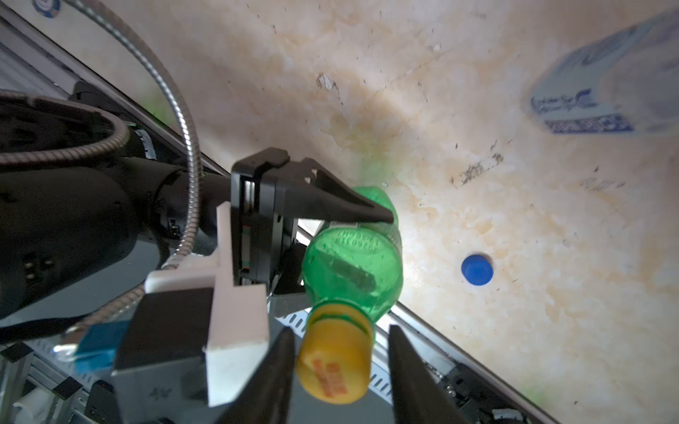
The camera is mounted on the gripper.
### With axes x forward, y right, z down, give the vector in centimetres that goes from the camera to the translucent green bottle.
(13.0, 0.6, 2.8)

